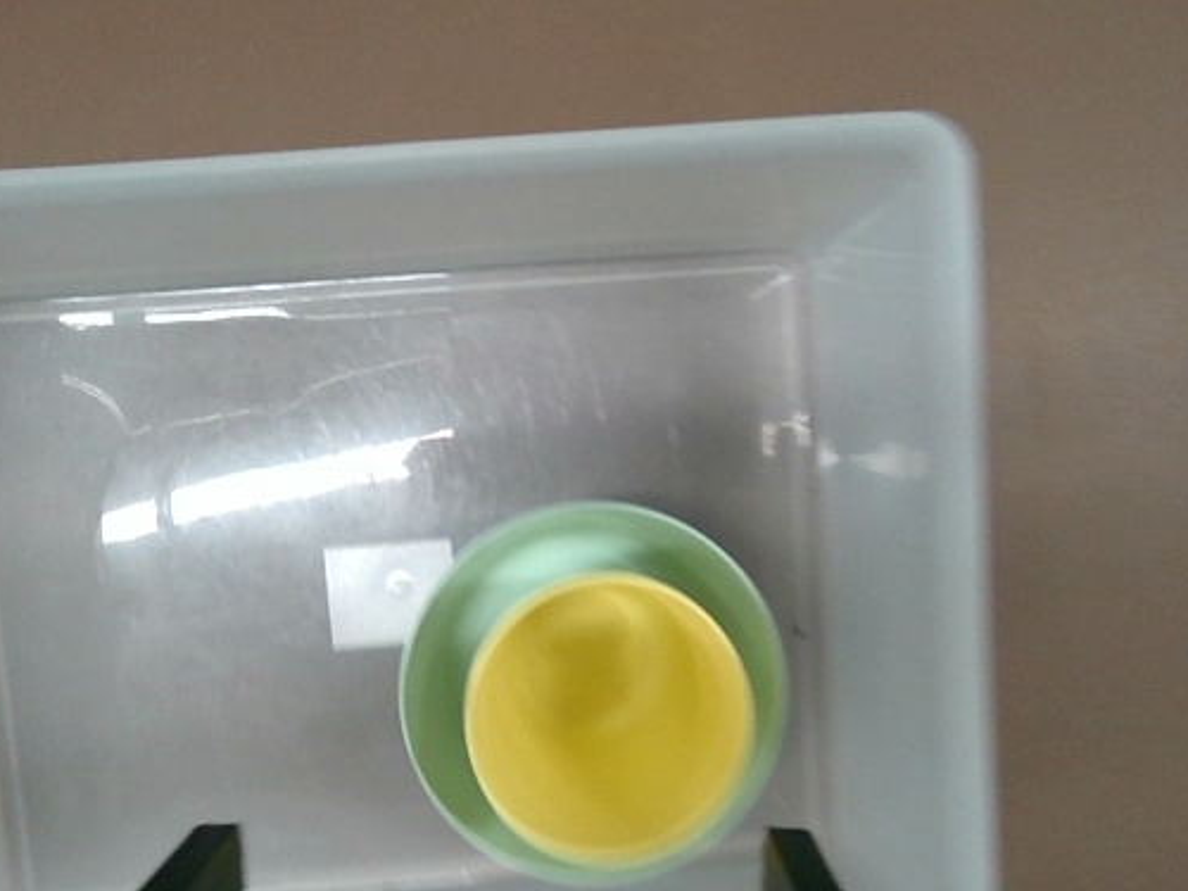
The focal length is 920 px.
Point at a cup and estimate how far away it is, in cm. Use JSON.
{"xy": [607, 716], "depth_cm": 31.2}
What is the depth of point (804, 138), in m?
0.230
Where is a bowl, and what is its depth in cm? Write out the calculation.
Position in the image: (433, 683)
Edge pixels: (505, 864), (683, 525)
Span in the image = √((683 − 505)² + (864 − 525)²) = 383 px
Actual span ≈ 11.5 cm
Depth = focal length × actual span / span in the image = 920 × 11.5 / 383 = 27.6 cm
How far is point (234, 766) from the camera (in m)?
0.332
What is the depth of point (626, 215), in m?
0.276
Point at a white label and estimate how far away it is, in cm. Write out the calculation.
Position in the image: (383, 592)
Edge pixels: (386, 542), (395, 646)
Span in the image = √((395 − 386)² + (646 − 542)²) = 104 px
Actual span ≈ 3.8 cm
Depth = focal length × actual span / span in the image = 920 × 3.8 / 104 = 33.6 cm
